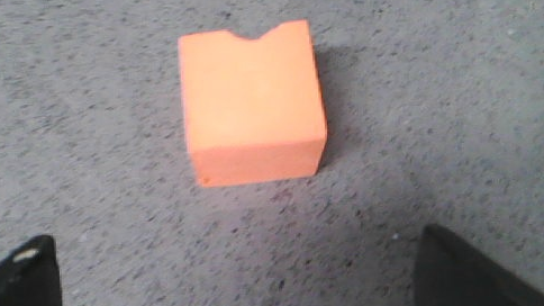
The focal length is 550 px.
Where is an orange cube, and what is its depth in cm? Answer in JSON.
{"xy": [255, 123], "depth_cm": 23.7}
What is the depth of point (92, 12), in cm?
33.3
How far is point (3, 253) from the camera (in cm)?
27.9
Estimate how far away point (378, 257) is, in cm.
27.2
